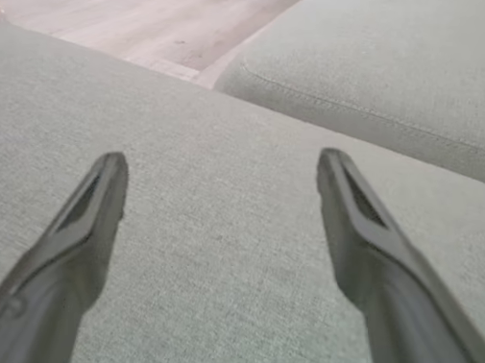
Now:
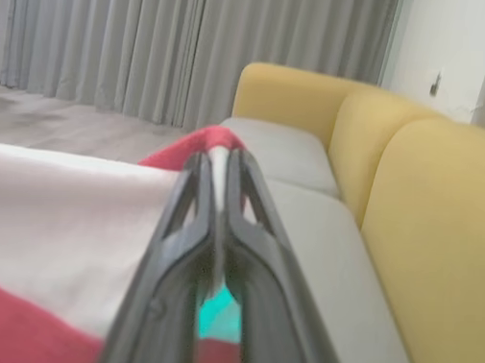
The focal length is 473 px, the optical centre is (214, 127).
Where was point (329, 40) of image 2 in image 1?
out of view
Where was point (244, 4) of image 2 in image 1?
out of view
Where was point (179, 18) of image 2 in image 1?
out of view
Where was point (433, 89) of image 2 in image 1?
out of view
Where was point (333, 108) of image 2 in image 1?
out of view
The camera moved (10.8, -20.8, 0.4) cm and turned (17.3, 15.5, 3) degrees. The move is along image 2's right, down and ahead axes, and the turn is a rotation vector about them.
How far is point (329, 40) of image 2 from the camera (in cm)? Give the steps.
Match in image 1: out of view, so can't triangulate
Depth by eye ≈ 356.0 cm
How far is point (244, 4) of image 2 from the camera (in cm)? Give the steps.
Match in image 1: out of view, so can't triangulate
Depth by eye ≈ 361.1 cm
